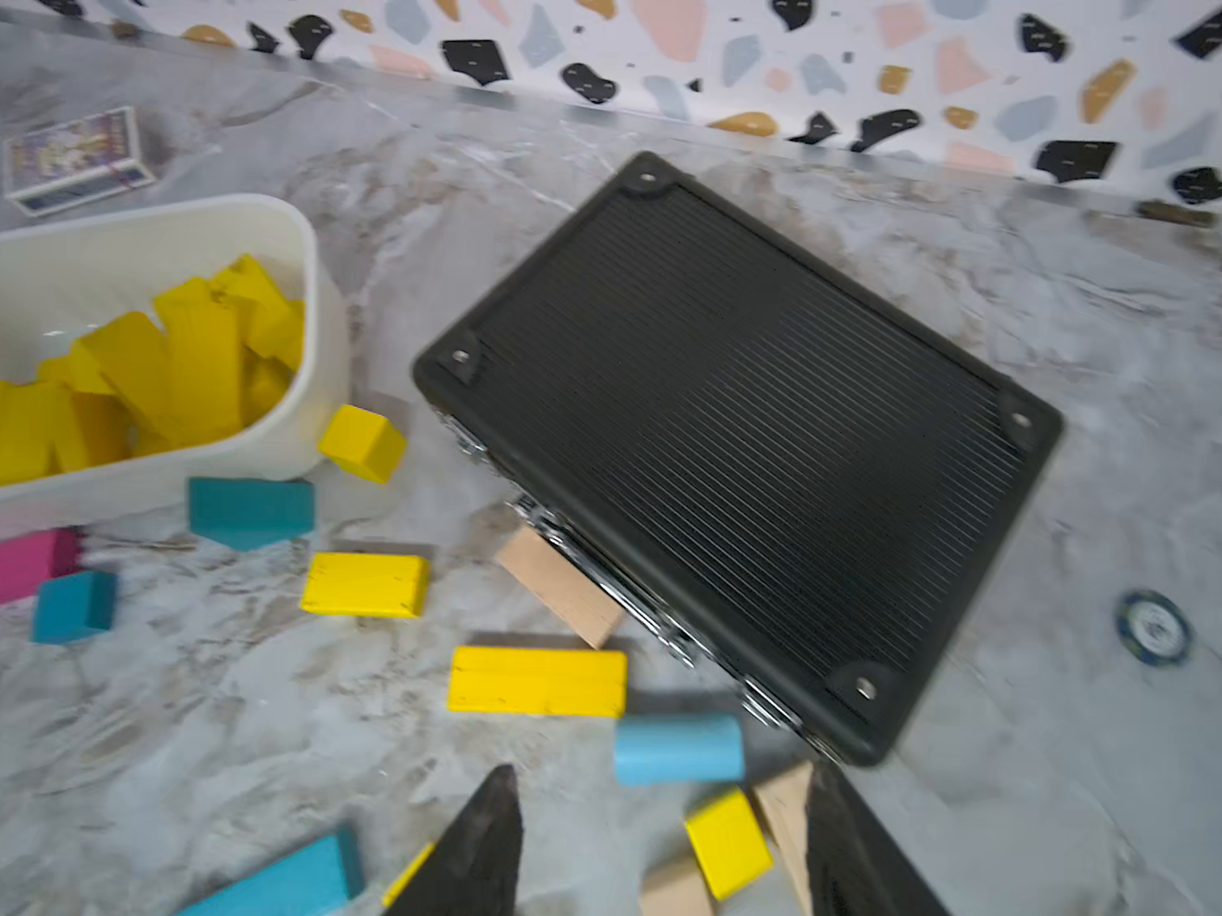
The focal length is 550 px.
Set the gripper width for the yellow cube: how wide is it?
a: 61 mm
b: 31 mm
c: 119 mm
b

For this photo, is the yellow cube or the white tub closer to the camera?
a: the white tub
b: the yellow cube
b

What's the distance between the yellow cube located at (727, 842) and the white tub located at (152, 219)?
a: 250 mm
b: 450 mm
b

